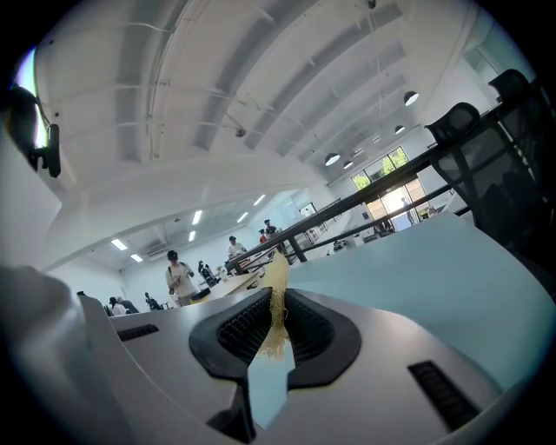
Taking the spot at (271, 339) as the reference, how far behind it is the spot at (178, 127) in depth? Reply in plain English. -> The range offset of the spot at (178, 127) beyond the spot at (271, 339) is 1.8m.
Depth to the spot at (180, 214), please. Reply in plain English. -> The spot at (180, 214) sits 2.3m from the camera.
Can you tell how much farther the camera is from the spot at (203, 126) than from the spot at (205, 123)? Reply in plain English. -> In this image, the spot at (203, 126) is behind the spot at (205, 123) by roughly 0.5m.
What depth would a depth sensor at the camera report for the spot at (305, 201)? Reply in plain English. -> Relative to the camera, the spot at (305, 201) sits at a depth of 5.6m.
Please tell me the depth of the spot at (248, 219) as seen from the camera. Reply in plain English. -> The spot at (248, 219) appears at a camera distance of 6.3m.
